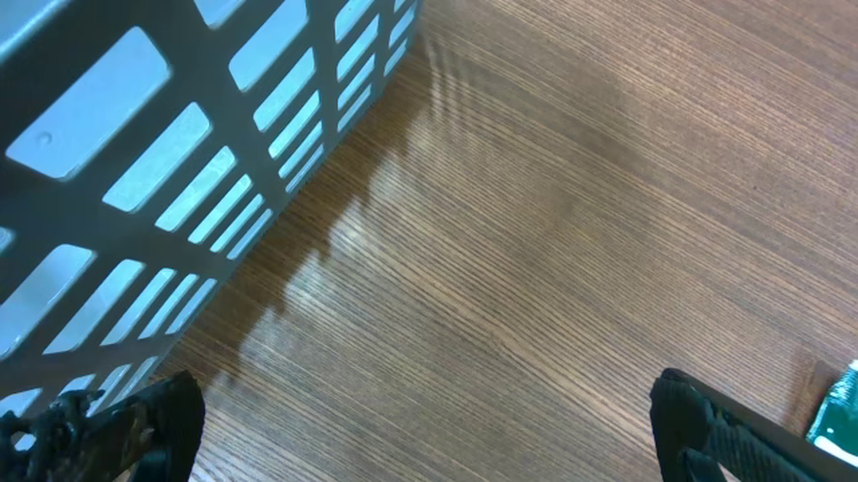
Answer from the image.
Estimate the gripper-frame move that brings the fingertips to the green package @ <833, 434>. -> The fingertips will meet the green package @ <833, 434> after a gripper-frame move of 219 millimetres to the right, 124 millimetres down and 94 millimetres forward.
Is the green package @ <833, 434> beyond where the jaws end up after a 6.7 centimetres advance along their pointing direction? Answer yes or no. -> yes
